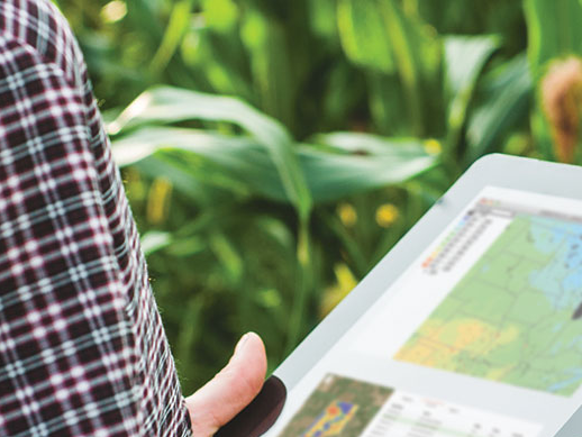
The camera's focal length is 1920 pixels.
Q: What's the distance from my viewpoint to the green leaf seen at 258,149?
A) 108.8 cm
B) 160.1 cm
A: A
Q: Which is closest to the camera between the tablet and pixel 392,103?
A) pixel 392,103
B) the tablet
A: B
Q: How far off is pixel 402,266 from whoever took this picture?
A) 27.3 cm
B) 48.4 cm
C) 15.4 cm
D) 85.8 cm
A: D
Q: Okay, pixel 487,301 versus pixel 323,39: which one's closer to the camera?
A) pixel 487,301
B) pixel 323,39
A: A
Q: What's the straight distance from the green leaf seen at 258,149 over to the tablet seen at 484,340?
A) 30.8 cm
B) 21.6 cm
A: A
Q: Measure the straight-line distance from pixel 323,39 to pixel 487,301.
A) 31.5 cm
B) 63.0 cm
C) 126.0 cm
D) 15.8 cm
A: B
